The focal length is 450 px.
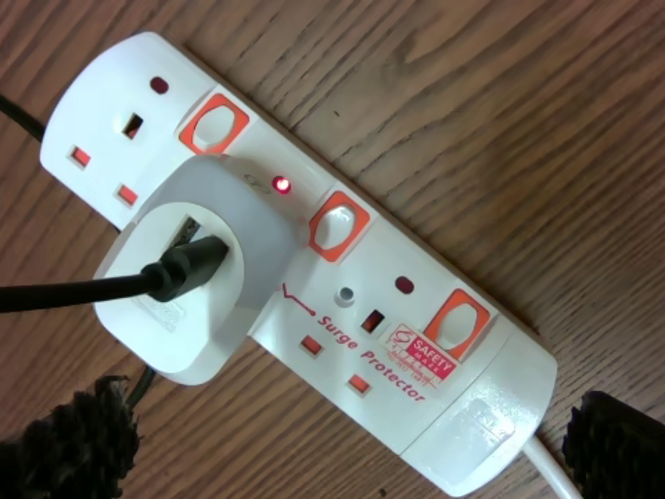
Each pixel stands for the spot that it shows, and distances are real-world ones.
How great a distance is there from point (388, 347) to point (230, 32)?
13.3cm

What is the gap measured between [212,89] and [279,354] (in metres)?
0.10

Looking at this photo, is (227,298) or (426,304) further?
(426,304)

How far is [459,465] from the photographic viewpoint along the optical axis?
0.16 m

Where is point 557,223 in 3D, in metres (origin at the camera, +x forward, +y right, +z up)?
(0.163, 0.085, 0.010)

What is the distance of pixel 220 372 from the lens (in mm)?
203

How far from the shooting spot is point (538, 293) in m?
0.17

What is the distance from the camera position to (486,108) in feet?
0.53

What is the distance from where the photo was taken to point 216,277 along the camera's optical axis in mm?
126

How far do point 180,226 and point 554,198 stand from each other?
13.0 centimetres

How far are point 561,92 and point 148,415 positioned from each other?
0.22 metres

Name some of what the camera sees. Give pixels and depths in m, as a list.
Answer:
- small red light (281, 183): 0.155 m
- socket (380, 319): 0.155 m
- white adapter (205, 330): 0.132 m

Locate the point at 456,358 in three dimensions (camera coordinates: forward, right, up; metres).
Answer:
(0.152, 0.043, -0.037)

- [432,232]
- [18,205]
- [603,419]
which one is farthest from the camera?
[18,205]

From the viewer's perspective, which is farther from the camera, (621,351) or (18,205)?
(18,205)

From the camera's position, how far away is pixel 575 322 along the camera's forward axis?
0.551 feet

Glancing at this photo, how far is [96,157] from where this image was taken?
0.544 feet

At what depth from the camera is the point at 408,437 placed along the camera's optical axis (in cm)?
16.1
